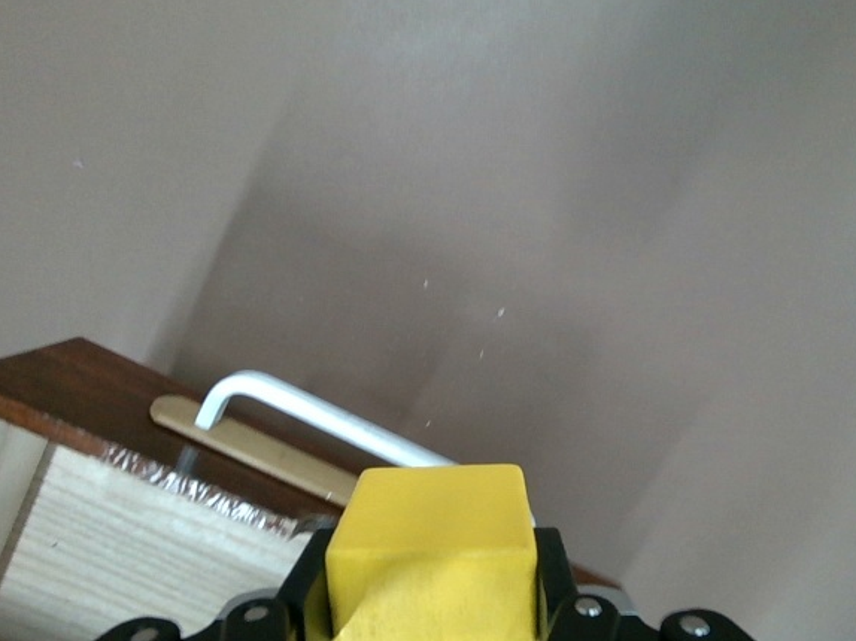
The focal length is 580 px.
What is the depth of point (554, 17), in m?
0.36
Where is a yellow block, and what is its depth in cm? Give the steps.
Location: (433, 552)
Opposite edges: (328, 582), (534, 582)
Apparent span = 534 - 328 = 206 px
Real span ~ 4.8 cm
Depth = focal length * real span / apparent span = 580 * 4.8 / 206 = 13.5 cm
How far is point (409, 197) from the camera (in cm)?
38.0
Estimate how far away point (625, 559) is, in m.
0.45
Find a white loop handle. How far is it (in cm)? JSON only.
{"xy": [251, 383], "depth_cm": 25.6}
